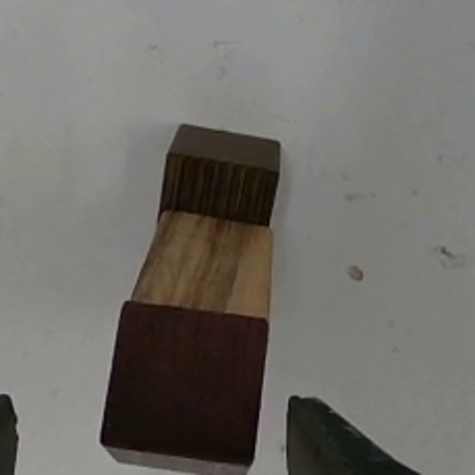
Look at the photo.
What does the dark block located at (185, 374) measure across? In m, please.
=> 0.030
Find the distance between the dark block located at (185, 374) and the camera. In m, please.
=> 0.161
